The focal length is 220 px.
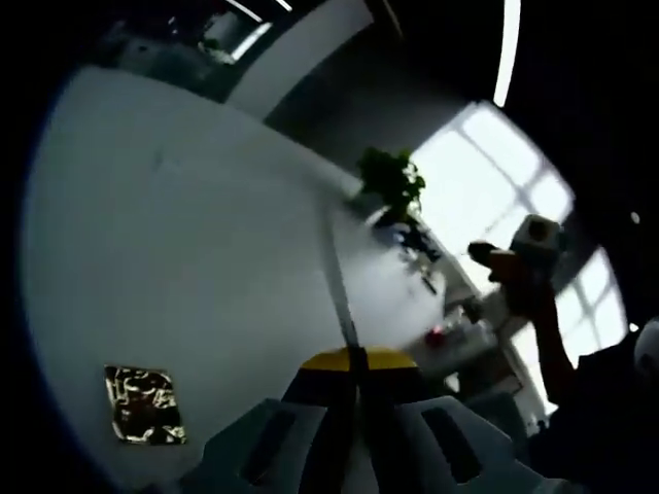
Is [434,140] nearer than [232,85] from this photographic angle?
No

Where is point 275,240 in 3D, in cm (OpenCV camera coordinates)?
(-12.4, -2.2, 35.4)

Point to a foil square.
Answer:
(144, 404)

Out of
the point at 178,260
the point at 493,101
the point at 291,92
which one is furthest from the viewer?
the point at 291,92

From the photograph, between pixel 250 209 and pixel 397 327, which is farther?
pixel 397 327

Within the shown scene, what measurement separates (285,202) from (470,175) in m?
2.155

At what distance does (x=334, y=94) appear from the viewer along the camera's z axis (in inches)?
88.08

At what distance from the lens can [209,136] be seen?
40.8 cm

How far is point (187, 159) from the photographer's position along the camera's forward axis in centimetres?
29.5

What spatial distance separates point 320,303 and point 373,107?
2.612 meters

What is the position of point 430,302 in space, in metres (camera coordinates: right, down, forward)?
(0.339, 0.201, 0.849)

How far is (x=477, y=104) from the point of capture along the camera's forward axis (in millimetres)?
1782

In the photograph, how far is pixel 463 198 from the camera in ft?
6.558

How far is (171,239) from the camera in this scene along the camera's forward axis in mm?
191

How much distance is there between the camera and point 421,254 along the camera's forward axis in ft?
3.378

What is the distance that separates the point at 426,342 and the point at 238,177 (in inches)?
17.55

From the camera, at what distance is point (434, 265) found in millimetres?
1530

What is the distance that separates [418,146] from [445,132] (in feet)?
1.224
